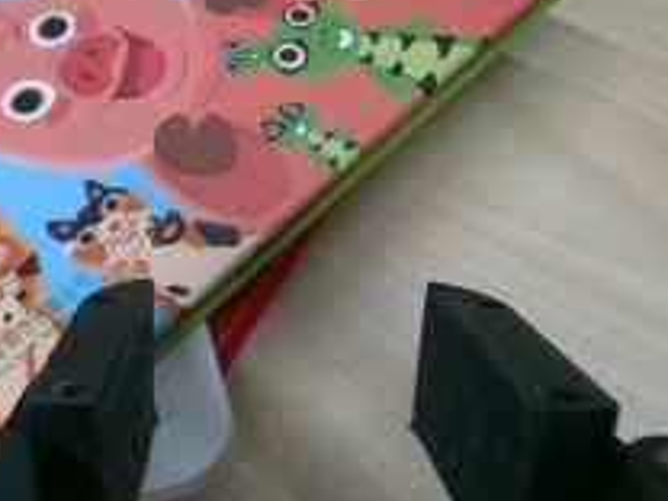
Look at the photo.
Prompt: How far apart, point to point, are point (425, 486) and point (309, 364) (m)?
Response: 0.029

Prompt: quick q: point (309, 364) under 0.07 m from the cam?
Response: No

Prompt: Tell which is farther away: point (168, 431) or point (313, 435).
Response: point (313, 435)

Prompt: In this picture, how far from the camera is point (637, 277) (m)?
Response: 0.143

Prompt: Point (425, 486) is how far from the camera (m)?
Response: 0.120

Prompt: How far is point (313, 435) to point (284, 97) (m)?
Response: 0.058

Prompt: From where this photo was taken, how far away is point (277, 1) (m)?
Response: 0.125

